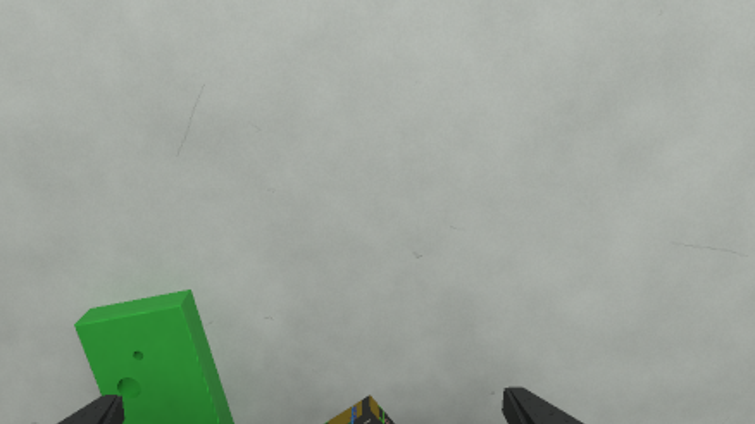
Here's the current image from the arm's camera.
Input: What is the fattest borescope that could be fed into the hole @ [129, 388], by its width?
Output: roughly 0.9 centimetres
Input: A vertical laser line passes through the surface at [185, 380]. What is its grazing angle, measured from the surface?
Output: roughly 90 deg
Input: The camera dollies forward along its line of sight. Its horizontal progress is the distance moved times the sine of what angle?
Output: roughly 18 deg
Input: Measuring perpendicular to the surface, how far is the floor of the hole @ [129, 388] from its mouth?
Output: roughly 0.4 centimetres
